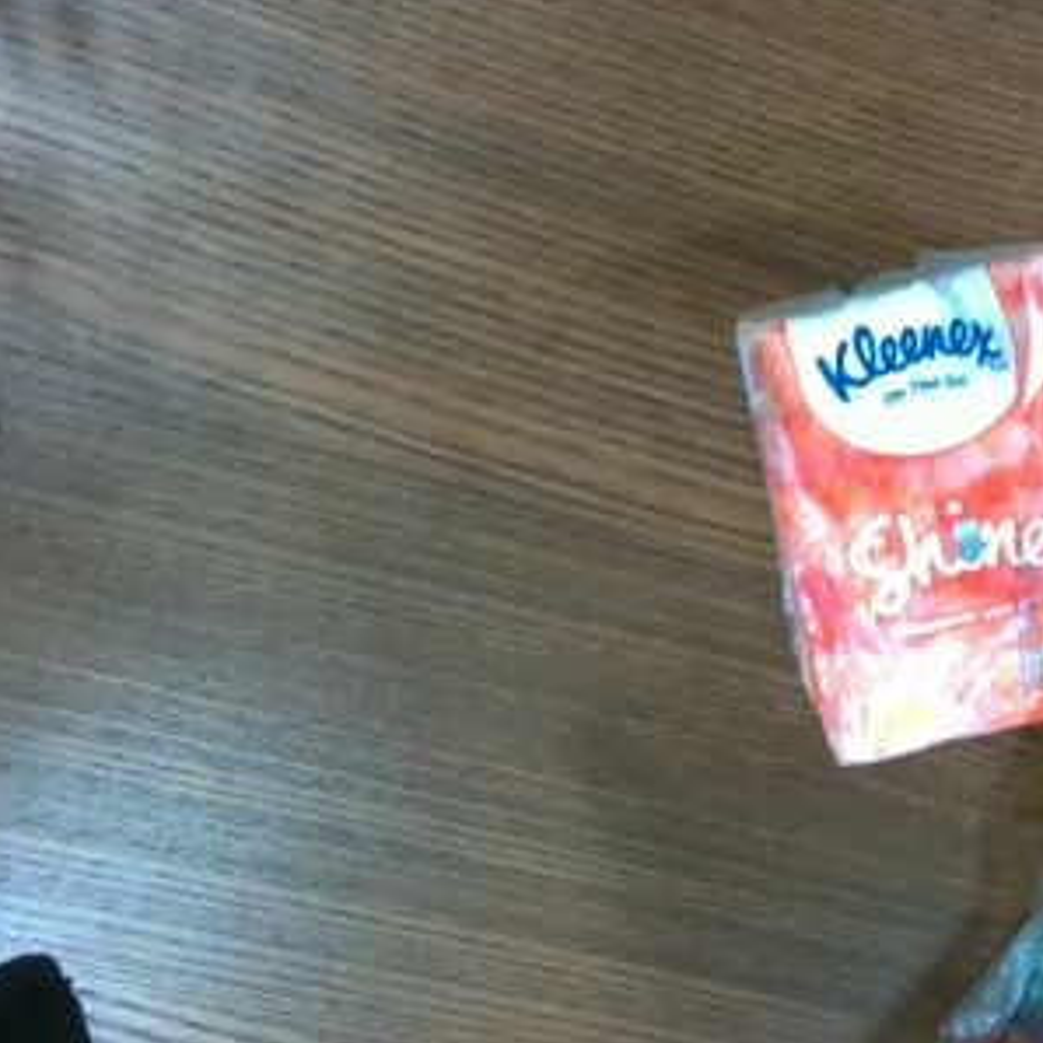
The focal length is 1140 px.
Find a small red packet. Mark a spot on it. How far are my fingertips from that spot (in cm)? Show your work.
Where the fingertips would meet: at (647, 1018), depth ≈ 9.5 cm
Small red packet: at (953, 572), depth ≈ 17.9 cm
Ahead = object depth − fingertip depth = 17.9 − 9.5 = 8.4 cm
Right of the fingertips ≈ 4.7 cm
Down from the fingertips ≈ -4.1 cm
Total distance = √(ahead² + right² + down²) = √(8.4² + 4.7² + (-4.1)²) = 10.5 cm
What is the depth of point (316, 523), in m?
0.208
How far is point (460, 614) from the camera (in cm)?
21.2
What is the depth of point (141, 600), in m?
0.210
